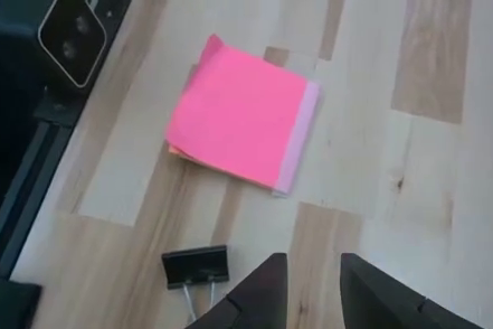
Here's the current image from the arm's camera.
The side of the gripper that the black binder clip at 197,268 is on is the left.
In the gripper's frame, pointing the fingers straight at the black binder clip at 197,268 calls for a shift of 5 cm to the left and 4 cm down.
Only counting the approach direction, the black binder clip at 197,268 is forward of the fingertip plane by 7 cm.
